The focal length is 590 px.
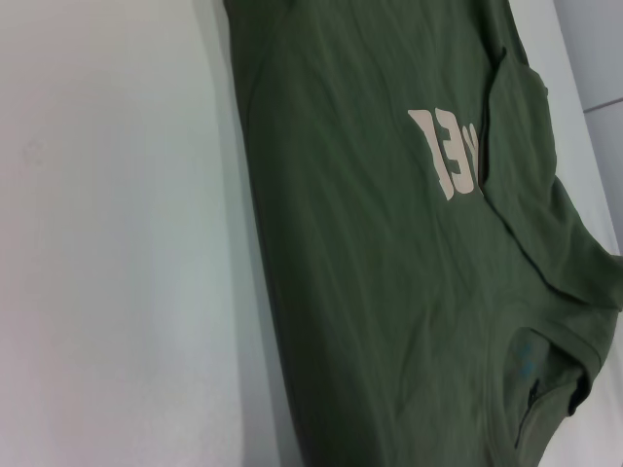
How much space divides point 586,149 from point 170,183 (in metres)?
0.739

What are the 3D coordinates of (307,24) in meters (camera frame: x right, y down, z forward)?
(0.001, -0.087, 0.243)

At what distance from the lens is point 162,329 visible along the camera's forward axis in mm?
167

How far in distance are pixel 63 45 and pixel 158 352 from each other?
8.7 centimetres

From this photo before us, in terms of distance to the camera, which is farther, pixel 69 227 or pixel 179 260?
pixel 179 260

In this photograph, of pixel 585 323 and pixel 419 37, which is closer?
pixel 419 37

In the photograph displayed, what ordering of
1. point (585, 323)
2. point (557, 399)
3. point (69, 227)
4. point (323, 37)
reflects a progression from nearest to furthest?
1. point (69, 227)
2. point (323, 37)
3. point (557, 399)
4. point (585, 323)

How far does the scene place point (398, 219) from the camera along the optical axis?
0.278m

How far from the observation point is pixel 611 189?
863 mm

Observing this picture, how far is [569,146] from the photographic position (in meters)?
0.697

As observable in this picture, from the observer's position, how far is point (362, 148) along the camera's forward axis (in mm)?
265

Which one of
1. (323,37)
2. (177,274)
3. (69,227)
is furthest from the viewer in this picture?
(323,37)

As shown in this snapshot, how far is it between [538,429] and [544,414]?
0.016 meters

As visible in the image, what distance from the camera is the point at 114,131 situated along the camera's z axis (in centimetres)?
16.7

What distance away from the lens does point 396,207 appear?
27.9 centimetres

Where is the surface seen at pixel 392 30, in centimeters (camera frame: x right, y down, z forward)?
(4.9, -11.5, 33.1)

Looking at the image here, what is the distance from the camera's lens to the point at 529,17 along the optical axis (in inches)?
26.55

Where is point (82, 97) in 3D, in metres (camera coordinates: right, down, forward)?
(-0.060, -0.038, 0.161)

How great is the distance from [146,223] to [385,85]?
0.578ft

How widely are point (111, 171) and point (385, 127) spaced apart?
163 millimetres

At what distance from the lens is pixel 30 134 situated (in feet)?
0.481

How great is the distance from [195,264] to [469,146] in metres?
0.262
